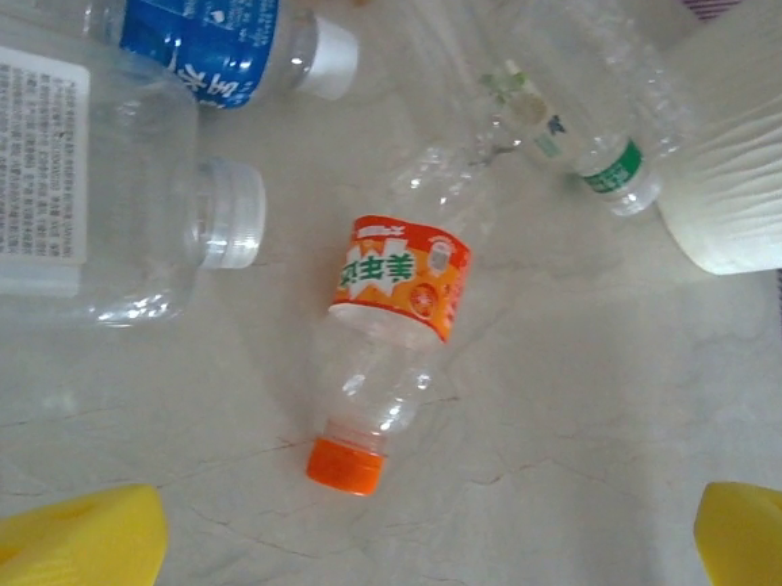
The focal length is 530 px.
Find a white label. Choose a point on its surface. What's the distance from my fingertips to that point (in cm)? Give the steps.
Where the fingertips would meet: at (429, 512), depth ≈ 9.3 cm
White label: at (43, 92), depth ≈ 14.8 cm
Forward = object depth - fingertip depth = 14.8 - 9.3 = 5.5 cm
Right of the fingertips ≈ -10.8 cm
Down from the fingertips ≈ -9.7 cm
Straight-line distance = √(forward² + right² + down²) = √(5.5² + (-10.8)² + (-9.7)²) = 15.5 cm
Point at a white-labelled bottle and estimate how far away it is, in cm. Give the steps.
Pixel: (115, 214)
Edges: (132, 54), (132, 324)
Size in pixels = 324 - 54 = 270 px
True size ≈ 8.4 cm
Distance from the camera = focal length · true size / size in pixels = 530 · 8.4 / 270 = 16.5 cm
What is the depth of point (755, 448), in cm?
50.3
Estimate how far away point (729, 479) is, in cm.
46.8
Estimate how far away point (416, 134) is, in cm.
29.8
